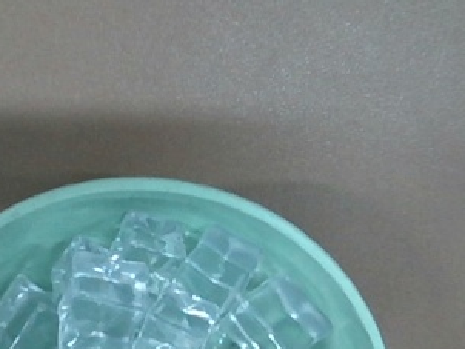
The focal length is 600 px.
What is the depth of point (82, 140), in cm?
19.8
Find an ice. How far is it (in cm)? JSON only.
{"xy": [274, 325], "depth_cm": 18.2}
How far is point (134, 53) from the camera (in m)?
0.192
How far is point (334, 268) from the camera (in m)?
0.148
